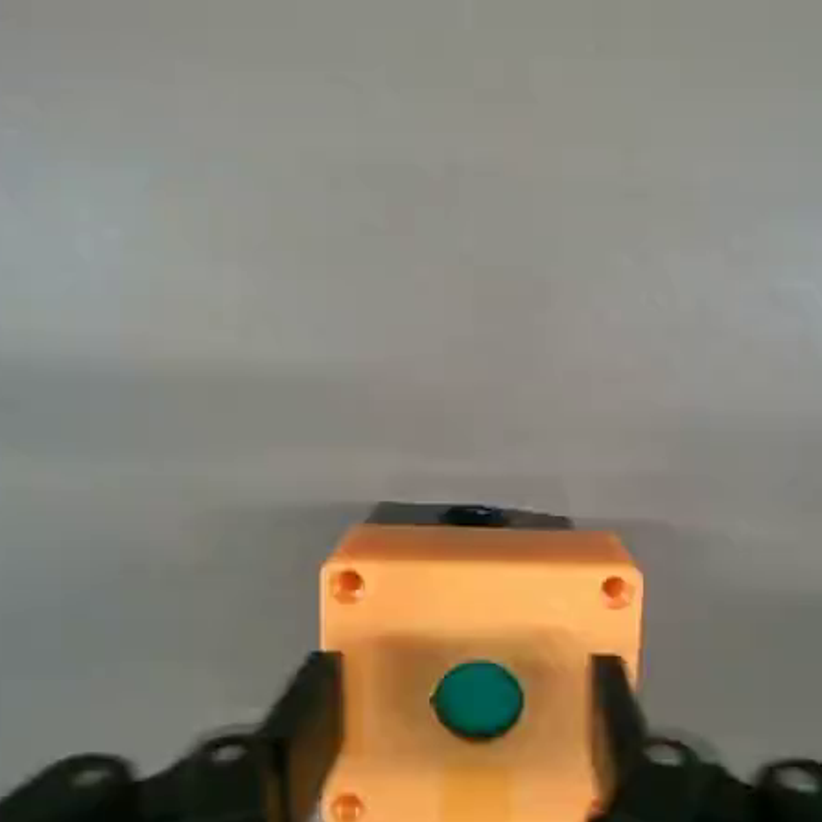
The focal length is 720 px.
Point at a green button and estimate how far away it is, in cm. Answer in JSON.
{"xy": [478, 701], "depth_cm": 17.2}
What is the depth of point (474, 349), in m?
0.244
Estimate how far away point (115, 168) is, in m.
0.233
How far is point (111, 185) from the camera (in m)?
0.233
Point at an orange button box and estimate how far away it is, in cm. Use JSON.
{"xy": [478, 634], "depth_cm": 17.0}
